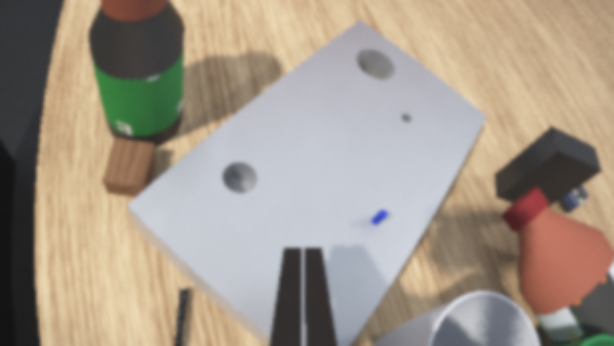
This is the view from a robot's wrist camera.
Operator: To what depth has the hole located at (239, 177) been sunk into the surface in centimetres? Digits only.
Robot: 1.7
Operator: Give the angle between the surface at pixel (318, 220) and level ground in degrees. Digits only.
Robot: 0
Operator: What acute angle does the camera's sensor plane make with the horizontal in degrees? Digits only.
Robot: 32
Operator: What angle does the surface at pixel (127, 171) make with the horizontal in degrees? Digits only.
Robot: 0
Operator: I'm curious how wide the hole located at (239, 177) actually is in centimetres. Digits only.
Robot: 1.7
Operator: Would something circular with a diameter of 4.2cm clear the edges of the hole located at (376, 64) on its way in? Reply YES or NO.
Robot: NO
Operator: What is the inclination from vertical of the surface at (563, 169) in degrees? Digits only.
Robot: 0
